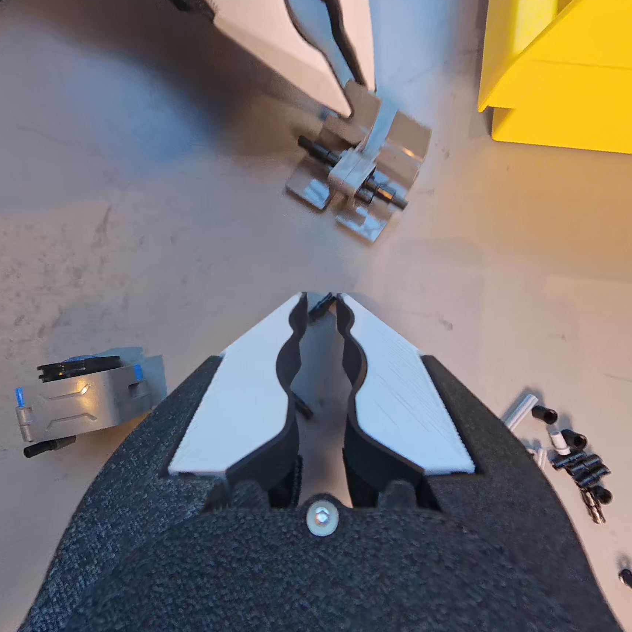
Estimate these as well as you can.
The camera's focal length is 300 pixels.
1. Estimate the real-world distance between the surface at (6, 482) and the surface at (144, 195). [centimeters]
16.7
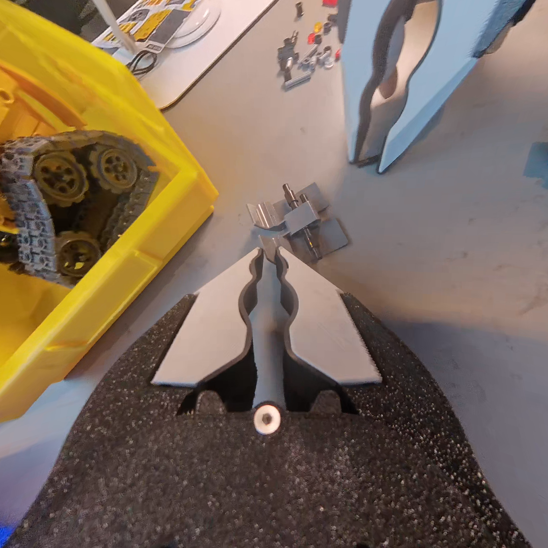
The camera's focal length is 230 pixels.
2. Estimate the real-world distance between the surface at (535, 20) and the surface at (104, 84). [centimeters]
29.5
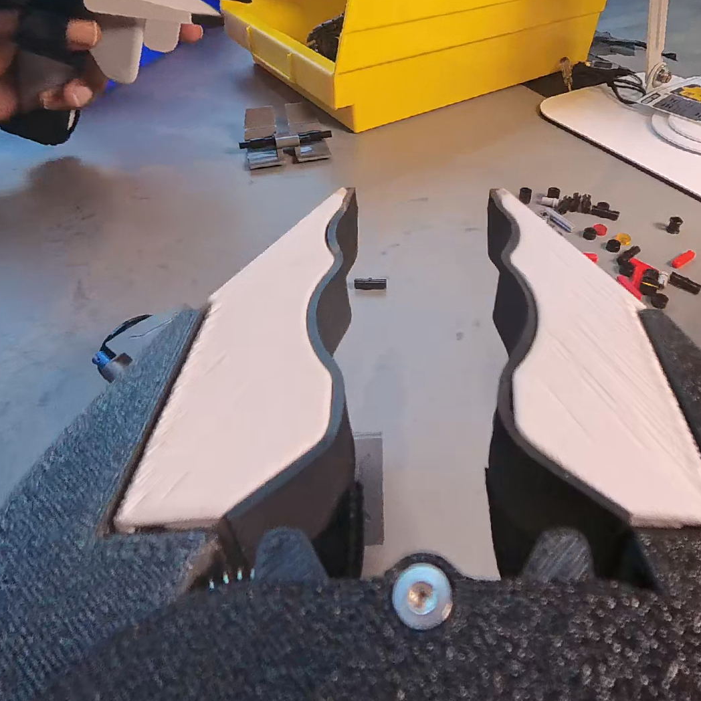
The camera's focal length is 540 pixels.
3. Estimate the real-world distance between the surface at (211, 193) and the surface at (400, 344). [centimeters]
17.3
